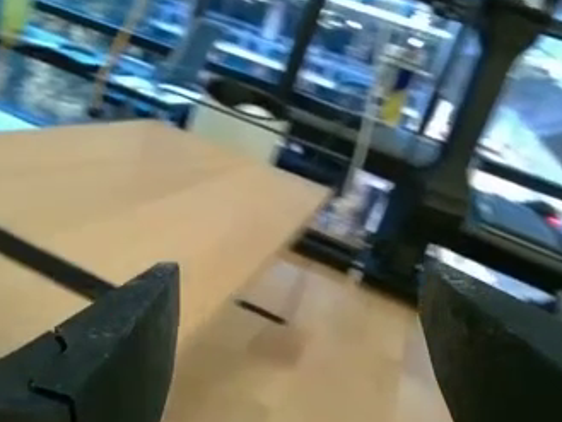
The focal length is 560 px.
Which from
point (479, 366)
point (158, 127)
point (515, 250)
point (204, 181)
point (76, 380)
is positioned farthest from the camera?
point (515, 250)

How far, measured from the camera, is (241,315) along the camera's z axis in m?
0.553

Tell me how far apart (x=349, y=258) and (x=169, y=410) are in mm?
467

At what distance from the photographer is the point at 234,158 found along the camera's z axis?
51.4cm

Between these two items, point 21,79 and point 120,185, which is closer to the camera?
point 120,185

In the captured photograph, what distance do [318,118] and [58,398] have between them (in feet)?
3.660

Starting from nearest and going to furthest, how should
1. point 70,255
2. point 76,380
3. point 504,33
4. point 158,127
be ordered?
point 76,380, point 70,255, point 158,127, point 504,33

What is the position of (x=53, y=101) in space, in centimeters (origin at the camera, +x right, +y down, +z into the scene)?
(-131.3, -63.0, 306.5)

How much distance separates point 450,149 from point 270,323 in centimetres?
34.7

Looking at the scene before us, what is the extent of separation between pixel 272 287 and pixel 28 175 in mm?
393

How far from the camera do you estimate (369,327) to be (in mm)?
643

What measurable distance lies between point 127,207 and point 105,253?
6.7cm

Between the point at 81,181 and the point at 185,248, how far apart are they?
0.285ft

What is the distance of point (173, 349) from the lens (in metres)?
0.100

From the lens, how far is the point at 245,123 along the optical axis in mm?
595

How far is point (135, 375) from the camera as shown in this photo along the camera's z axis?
79mm

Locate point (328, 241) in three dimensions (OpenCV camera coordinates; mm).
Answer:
(69, 45, 836)

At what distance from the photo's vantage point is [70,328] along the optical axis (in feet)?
0.244

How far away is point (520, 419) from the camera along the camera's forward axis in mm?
76

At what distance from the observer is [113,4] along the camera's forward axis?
131.86 inches

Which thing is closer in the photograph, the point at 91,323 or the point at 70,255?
the point at 91,323

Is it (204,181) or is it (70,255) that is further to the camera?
(204,181)

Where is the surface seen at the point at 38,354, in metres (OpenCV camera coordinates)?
(-0.030, 0.018, 0.067)
